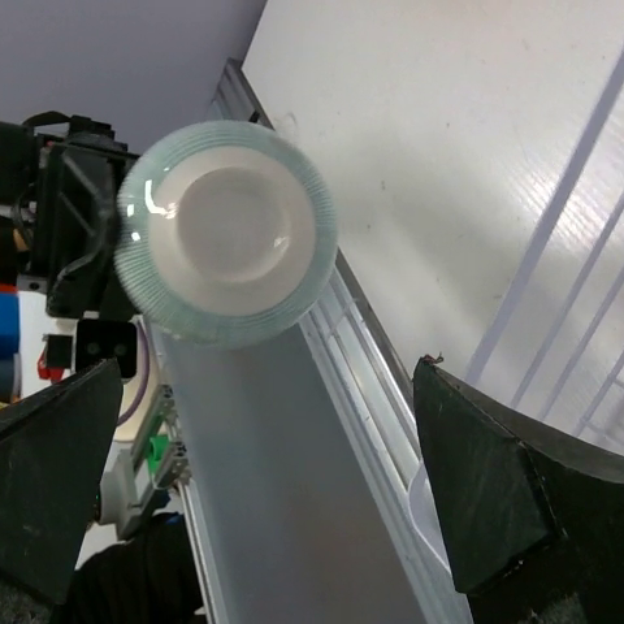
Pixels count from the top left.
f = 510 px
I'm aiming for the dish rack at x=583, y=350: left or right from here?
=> right
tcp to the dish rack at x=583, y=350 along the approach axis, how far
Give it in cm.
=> ~9.4 centimetres
